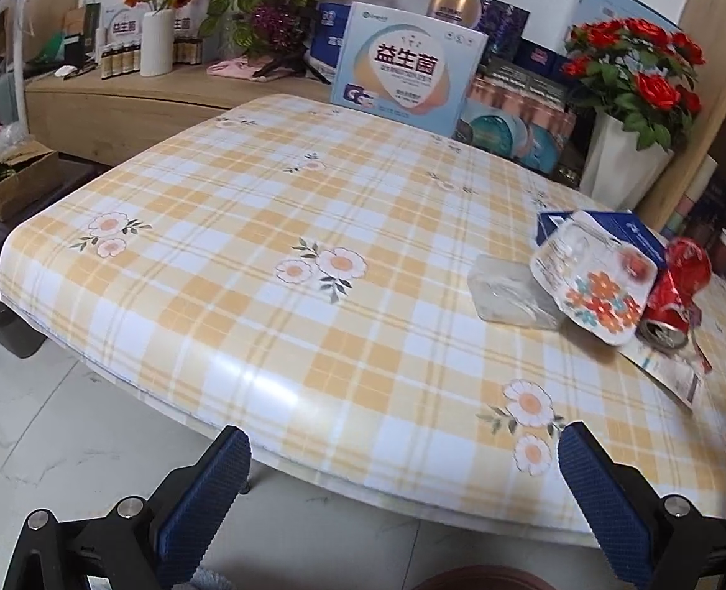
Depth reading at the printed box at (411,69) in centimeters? 65.0
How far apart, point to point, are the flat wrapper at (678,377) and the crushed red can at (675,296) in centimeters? 8.2
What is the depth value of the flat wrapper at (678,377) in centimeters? 25.8
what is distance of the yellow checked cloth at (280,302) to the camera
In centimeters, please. 25.2
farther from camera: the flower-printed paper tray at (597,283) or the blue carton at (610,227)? blue carton
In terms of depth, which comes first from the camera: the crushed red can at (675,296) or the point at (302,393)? point at (302,393)
